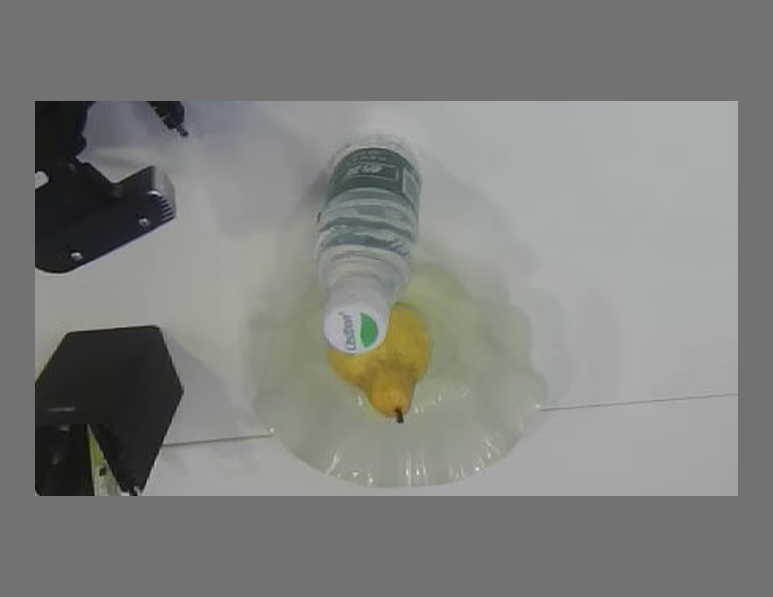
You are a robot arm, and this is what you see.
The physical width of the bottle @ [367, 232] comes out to 5.3 cm.
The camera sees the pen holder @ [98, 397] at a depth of 53.0 cm.
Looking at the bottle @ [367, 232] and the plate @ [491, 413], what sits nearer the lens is the bottle.
